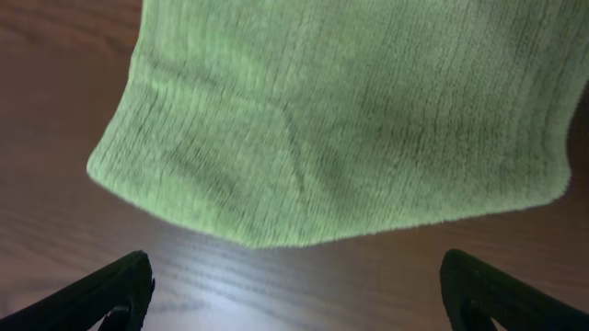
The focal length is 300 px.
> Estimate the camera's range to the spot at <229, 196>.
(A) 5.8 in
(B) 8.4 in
B
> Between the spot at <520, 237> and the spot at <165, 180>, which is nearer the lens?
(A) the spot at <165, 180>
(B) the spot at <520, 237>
B
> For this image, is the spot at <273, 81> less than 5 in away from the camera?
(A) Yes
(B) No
B
